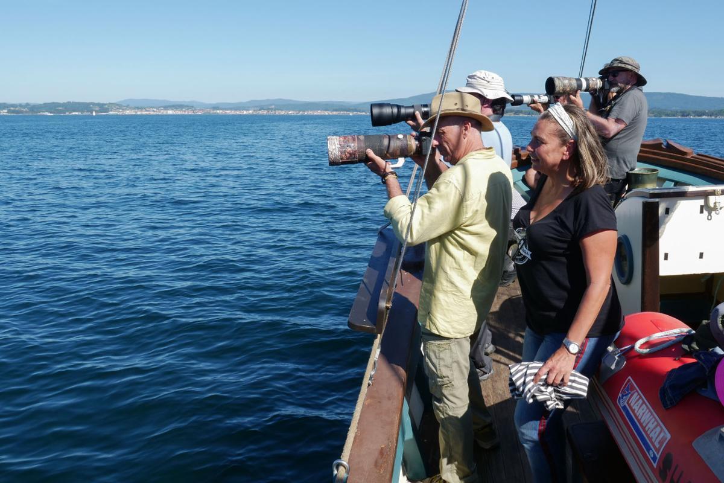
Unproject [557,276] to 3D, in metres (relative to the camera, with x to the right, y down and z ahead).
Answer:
(0.69, 0.13, 1.96)

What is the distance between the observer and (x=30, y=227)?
1494 centimetres

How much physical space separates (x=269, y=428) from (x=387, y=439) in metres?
3.77

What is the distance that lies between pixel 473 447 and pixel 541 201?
1507 millimetres

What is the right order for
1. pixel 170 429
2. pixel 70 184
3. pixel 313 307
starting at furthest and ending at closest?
pixel 70 184 > pixel 313 307 > pixel 170 429

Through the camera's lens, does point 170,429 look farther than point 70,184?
No

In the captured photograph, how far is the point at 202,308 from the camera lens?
8.88m

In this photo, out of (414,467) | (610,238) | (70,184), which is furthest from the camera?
(70,184)

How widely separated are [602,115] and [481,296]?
2102mm

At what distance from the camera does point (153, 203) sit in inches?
751

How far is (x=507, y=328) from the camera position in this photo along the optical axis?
4266 millimetres

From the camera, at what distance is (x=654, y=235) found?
309cm

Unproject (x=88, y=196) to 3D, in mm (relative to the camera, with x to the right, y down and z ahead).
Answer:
(-10023, -1647, 20203)

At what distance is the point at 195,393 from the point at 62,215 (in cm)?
1297

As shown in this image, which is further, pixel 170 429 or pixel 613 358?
pixel 170 429

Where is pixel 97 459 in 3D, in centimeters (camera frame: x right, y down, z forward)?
(-248, 204, 517)

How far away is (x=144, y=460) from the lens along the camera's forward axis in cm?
510

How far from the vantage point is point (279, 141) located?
5672 centimetres

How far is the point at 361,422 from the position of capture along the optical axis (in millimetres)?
2260

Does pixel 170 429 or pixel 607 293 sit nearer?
pixel 607 293

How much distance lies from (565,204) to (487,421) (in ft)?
4.67

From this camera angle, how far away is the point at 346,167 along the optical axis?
3394 centimetres

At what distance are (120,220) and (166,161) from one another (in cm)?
2007
